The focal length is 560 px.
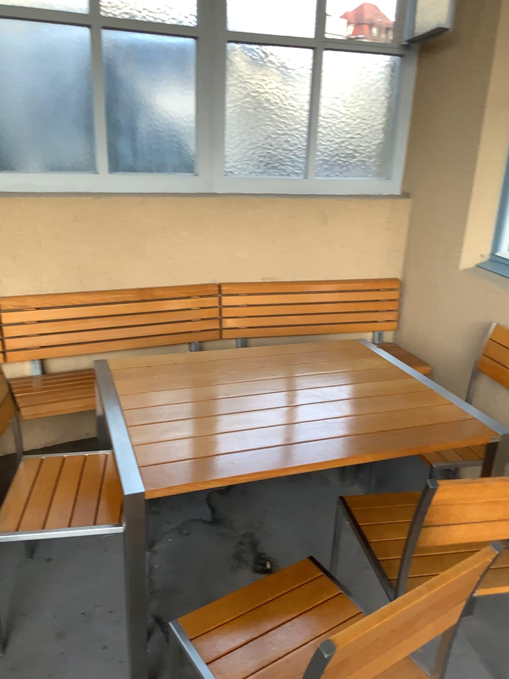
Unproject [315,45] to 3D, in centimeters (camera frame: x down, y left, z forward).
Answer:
(-149, -32, 292)

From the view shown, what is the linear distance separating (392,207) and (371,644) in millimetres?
2660

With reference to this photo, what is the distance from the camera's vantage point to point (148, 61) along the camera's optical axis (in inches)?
108

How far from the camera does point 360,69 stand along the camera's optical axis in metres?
3.24

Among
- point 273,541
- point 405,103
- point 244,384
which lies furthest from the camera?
point 405,103

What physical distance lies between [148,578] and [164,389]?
0.73 m

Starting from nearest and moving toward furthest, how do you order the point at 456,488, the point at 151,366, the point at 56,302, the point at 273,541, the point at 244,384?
the point at 456,488, the point at 244,384, the point at 151,366, the point at 273,541, the point at 56,302

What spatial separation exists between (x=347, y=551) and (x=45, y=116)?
7.74ft

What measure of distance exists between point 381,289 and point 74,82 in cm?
195

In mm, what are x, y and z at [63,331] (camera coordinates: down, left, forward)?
(-2, 922, 2727)

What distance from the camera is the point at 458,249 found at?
108 inches

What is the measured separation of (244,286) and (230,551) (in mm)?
1394

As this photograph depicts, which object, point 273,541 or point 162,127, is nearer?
point 273,541

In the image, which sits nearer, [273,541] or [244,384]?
[244,384]

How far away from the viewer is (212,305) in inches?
119

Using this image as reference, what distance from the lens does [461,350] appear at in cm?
273

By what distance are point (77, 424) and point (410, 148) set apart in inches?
89.9

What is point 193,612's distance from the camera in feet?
4.61

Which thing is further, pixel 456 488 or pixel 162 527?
pixel 162 527

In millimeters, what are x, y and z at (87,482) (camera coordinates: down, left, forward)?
(501, 552, 1868)

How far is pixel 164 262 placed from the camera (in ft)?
9.63

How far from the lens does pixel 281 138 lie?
3.10 metres

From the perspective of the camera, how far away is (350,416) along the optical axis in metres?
1.81
